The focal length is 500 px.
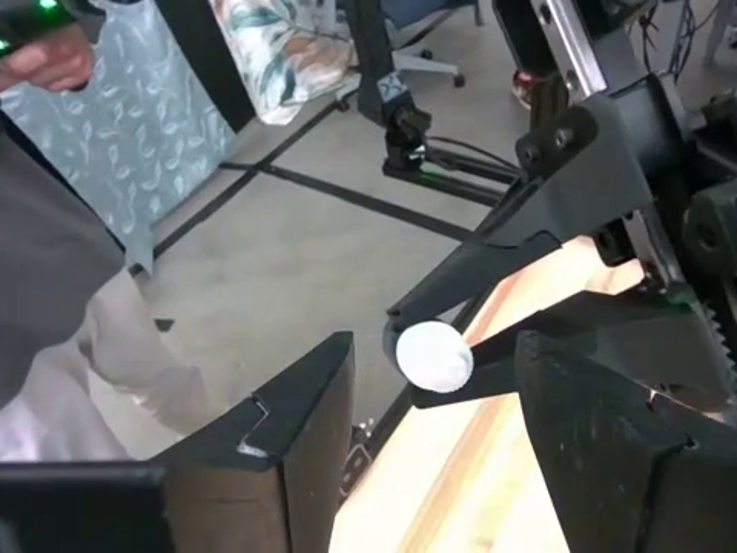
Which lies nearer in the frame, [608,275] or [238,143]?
[608,275]

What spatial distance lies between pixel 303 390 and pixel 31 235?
819 millimetres

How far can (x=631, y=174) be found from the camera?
0.368 feet

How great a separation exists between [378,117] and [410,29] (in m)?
2.891

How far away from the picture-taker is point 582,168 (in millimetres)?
117

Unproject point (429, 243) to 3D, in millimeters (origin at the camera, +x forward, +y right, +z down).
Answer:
(1914, 238, -128)

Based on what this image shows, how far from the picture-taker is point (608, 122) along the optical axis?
111 mm

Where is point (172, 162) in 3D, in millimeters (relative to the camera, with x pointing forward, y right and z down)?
(2324, -890, -525)

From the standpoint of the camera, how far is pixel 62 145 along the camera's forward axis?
1.838 meters

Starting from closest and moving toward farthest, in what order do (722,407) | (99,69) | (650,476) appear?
(650,476) → (722,407) → (99,69)

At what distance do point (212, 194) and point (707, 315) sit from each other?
2.499 metres

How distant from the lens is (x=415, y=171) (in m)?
0.811

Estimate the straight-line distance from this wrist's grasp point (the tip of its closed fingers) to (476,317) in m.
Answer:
0.516

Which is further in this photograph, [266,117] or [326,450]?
[266,117]

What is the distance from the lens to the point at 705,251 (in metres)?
0.121

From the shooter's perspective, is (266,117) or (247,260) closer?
(247,260)

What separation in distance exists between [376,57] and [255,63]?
224.0 cm

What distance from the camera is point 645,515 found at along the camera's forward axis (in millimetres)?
63

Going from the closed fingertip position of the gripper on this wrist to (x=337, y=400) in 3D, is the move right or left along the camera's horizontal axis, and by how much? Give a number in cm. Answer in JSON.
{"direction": "left", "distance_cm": 2.2}

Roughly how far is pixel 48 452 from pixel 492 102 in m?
2.321

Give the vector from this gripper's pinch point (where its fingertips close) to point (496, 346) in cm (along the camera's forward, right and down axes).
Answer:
(3.4, 2.0, 0.3)

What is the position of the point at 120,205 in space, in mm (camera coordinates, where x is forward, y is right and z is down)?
(2107, -1019, -296)

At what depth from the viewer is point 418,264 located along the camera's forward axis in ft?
6.071

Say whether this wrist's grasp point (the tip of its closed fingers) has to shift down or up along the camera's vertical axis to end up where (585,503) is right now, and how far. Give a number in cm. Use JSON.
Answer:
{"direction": "down", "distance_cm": 1.9}

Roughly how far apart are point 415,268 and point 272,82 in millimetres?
1585

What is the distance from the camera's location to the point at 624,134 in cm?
11.1

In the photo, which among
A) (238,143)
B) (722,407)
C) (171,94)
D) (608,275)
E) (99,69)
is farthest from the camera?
(238,143)
